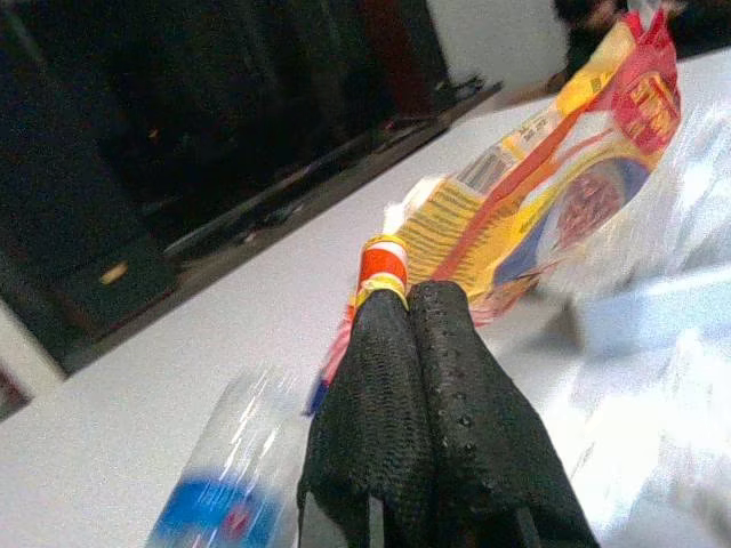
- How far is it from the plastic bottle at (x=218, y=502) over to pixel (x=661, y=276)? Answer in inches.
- 8.6 inches.
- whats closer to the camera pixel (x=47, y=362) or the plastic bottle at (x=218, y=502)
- The plastic bottle at (x=218, y=502).
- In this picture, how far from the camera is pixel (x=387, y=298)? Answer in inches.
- 3.4 inches.
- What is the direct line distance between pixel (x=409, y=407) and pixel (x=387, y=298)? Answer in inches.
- 1.1 inches.
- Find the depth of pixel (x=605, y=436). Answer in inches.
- 6.9 inches.
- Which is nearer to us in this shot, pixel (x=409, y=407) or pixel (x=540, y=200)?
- Pixel (x=409, y=407).
